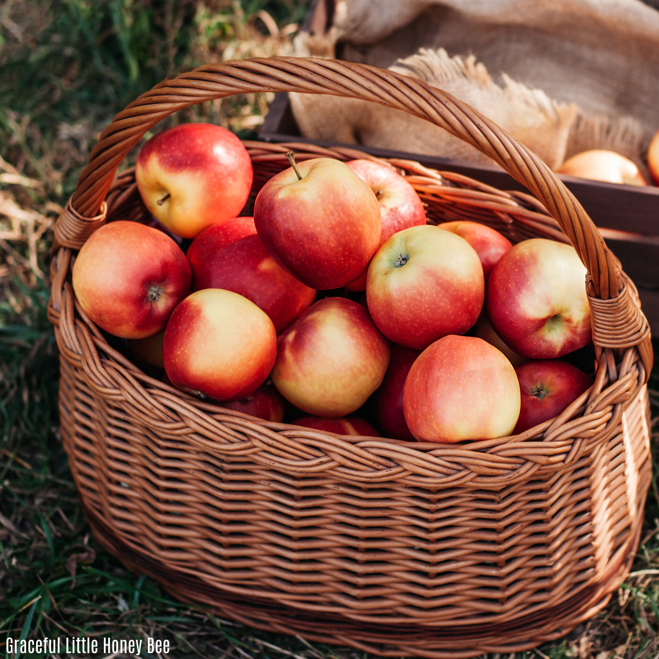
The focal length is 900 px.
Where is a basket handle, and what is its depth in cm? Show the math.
Pixel: (392, 99)
Edge pixels: (133, 103), (595, 228)
Span in pixels = sqrt((595 - 133)^2 + (228 - 103)^2) = 479 px
Physical span ≈ 27.4 cm
Depth = focal length * physical span / span in pixels = 900 * 27.4 / 479 = 51.5 cm
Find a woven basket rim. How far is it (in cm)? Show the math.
Pixel: (481, 450)
Edge pixels: (112, 196), (601, 436)
Span in pixels = sqrt((601 - 112)^2 + (436 - 196)^2) = 545 px
Physical span ≈ 31.0 cm
Depth = focal length * physical span / span in pixels = 900 * 31.0 / 545 = 51.2 cm
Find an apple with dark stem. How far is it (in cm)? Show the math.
Pixel: (319, 223)
Edge pixels: (283, 171), (358, 277)
Span in pixels = sqrt((358 - 283)^2 + (277 - 171)^2) = 130 px
Physical span ≈ 7.9 cm
Depth = focal length * physical span / span in pixels = 900 * 7.9 / 130 = 54.7 cm
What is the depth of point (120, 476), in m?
0.58
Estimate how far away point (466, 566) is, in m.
0.55
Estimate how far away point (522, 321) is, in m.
0.57
